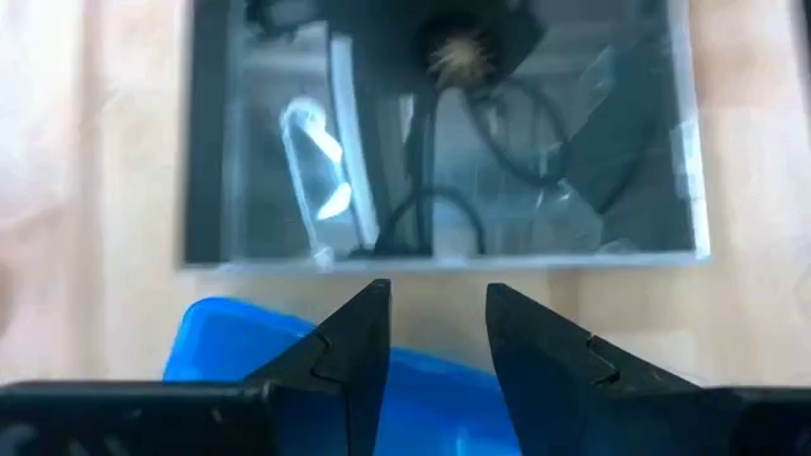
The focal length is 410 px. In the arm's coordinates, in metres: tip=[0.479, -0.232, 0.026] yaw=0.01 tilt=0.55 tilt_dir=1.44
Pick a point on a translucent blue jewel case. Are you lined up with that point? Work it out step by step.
Translucent blue jewel case: pixel (217, 348)
Going straight down, the gripper lands at: (442, 304)
Error right in the image ≈ -0.062 m
Error up in the image ≈ -0.011 m
Image right, in the arm's axes = (cos(yaw), sin(yaw)) = (cos(0.01), sin(0.01)) = (1.000, 0.010)
Image up, in the arm's axes = (-sin(yaw), cos(yaw)) = (-0.010, 1.000)
Move = error right × image right + error up × image up = -0.062 × (1.000, 0.010) + (-0.011) × (-0.010, 1.000) = (-0.062, -0.012) m
New position = tip + move = (0.479, -0.232) + (-0.062, -0.012) = (0.417, -0.244) m
Length of the move = √((-0.062)² + (-0.012)²) = 0.063 m
Lined up (within 0.02 m)? 0.063 ≥ 0.02, so no
